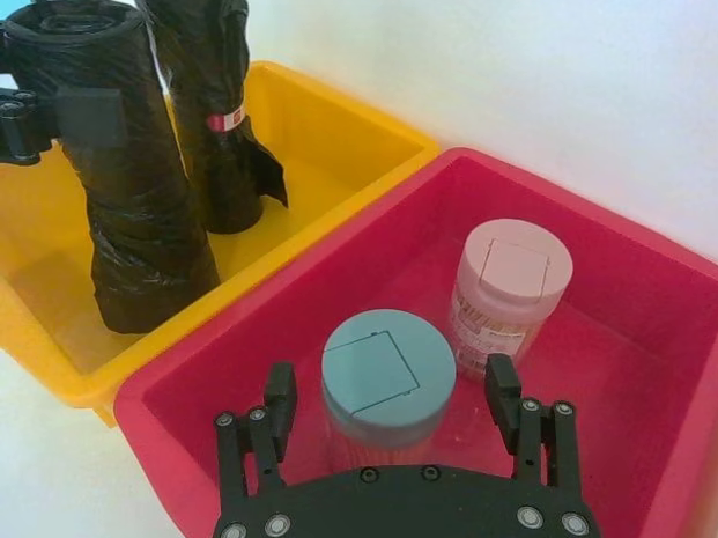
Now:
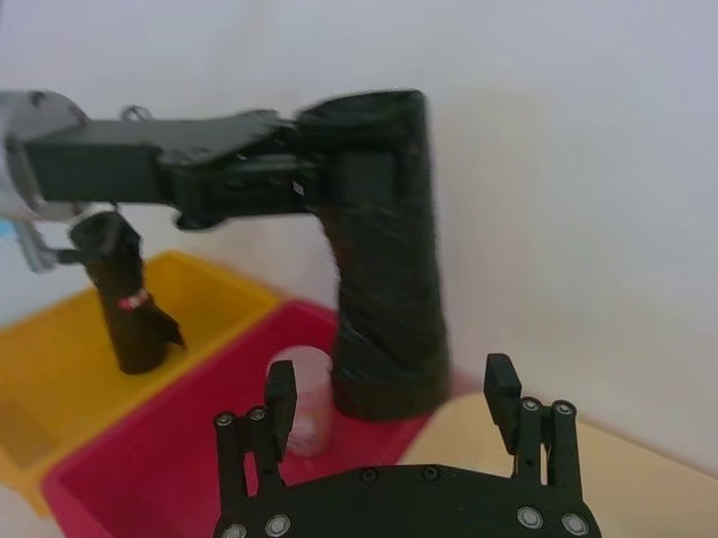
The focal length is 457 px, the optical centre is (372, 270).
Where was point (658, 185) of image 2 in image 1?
out of view
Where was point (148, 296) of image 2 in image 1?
[245, 116]
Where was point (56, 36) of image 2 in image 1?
out of view
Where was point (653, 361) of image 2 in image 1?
out of view
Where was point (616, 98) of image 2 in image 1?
out of view
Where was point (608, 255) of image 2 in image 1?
out of view
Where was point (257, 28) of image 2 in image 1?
out of view
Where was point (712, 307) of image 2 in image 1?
out of view
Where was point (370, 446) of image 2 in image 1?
[580, 376]
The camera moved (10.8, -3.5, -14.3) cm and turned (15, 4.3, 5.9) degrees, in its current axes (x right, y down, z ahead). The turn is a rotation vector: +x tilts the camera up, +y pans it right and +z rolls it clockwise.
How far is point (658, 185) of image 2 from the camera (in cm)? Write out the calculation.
Match in image 1: out of view, so can't triangulate
Estimated depth ≈ 23.6 cm
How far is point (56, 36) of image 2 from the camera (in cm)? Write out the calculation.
Match in image 1: out of view, so can't triangulate
Estimated depth ≈ 51.2 cm
